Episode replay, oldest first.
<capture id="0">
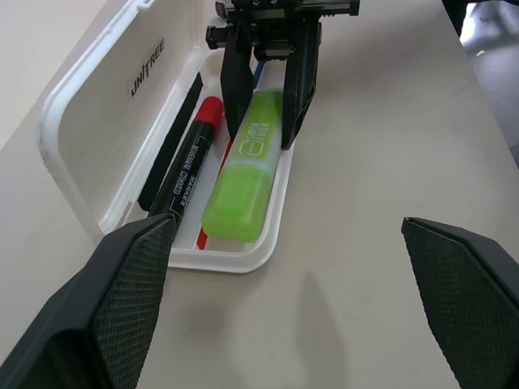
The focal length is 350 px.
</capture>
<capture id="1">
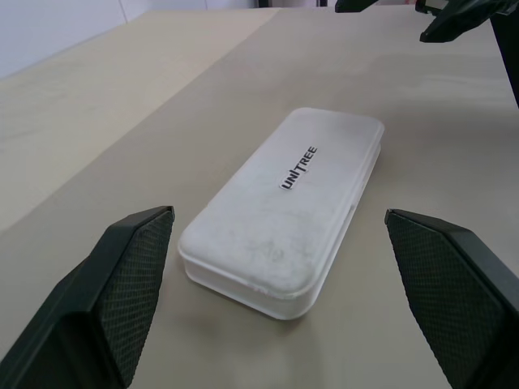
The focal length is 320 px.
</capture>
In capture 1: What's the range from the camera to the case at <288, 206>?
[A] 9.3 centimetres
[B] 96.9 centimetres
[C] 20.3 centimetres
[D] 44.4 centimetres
[C] 20.3 centimetres
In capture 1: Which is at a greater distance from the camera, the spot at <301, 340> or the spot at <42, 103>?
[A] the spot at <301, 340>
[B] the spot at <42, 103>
[B] the spot at <42, 103>
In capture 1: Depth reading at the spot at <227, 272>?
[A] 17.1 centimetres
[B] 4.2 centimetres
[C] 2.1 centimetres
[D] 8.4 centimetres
[A] 17.1 centimetres
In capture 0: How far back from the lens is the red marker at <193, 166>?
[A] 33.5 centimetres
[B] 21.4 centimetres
[B] 21.4 centimetres
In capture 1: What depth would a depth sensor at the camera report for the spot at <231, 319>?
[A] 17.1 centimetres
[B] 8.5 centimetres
[A] 17.1 centimetres
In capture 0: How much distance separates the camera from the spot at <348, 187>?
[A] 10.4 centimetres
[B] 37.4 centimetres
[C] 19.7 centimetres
[C] 19.7 centimetres
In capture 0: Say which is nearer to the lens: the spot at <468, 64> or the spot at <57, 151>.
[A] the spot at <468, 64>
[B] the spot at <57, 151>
[B] the spot at <57, 151>
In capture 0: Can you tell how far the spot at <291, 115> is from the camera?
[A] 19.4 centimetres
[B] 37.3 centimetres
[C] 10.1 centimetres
[A] 19.4 centimetres
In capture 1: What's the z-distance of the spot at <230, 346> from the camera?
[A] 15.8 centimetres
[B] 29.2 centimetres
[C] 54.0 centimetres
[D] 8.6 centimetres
[A] 15.8 centimetres
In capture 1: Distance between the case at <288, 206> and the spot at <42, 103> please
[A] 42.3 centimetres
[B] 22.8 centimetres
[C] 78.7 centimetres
[A] 42.3 centimetres
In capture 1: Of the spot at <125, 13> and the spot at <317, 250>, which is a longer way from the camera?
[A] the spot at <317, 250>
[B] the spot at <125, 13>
[B] the spot at <125, 13>
